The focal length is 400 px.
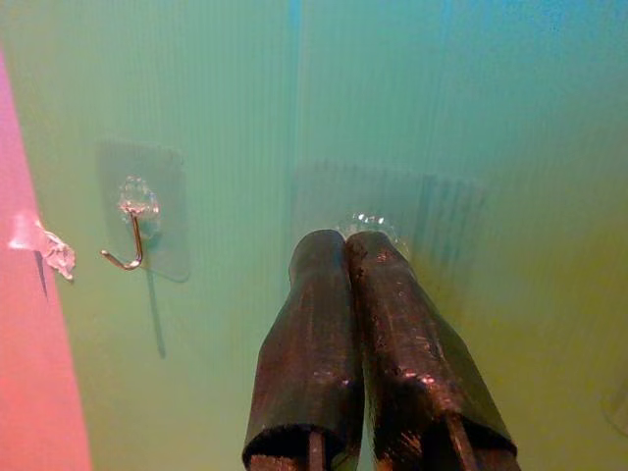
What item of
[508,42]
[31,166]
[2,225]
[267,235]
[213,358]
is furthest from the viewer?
[2,225]

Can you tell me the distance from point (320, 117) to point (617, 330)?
0.316ft

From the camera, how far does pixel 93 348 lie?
0.24 m

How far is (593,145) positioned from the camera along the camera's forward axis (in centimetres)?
8.7

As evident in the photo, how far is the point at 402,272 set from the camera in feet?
0.29

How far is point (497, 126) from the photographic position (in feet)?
0.32

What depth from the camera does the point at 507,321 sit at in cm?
10.7

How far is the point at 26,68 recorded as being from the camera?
0.20 m

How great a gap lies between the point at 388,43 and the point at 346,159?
3.4cm

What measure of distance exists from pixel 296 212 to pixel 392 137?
42 millimetres

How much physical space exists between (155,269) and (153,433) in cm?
11.1

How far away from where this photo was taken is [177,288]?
0.18m

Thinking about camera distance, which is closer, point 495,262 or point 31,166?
point 495,262

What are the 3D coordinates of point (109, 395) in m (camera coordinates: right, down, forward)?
(-0.129, 0.103, 0.250)

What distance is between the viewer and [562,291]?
99 millimetres

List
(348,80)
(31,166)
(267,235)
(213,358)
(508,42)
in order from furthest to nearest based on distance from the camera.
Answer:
(31,166) > (213,358) > (267,235) > (348,80) > (508,42)

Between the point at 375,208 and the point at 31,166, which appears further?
the point at 31,166

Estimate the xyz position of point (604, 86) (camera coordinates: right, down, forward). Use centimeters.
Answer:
(6.2, -3.1, 8.3)

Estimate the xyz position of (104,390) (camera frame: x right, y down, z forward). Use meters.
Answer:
(-0.133, 0.100, 0.252)

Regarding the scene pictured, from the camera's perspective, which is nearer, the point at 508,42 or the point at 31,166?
the point at 508,42

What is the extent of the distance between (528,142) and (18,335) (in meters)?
0.38

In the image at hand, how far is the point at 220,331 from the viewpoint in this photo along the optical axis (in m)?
0.17

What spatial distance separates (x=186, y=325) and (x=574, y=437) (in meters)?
0.15
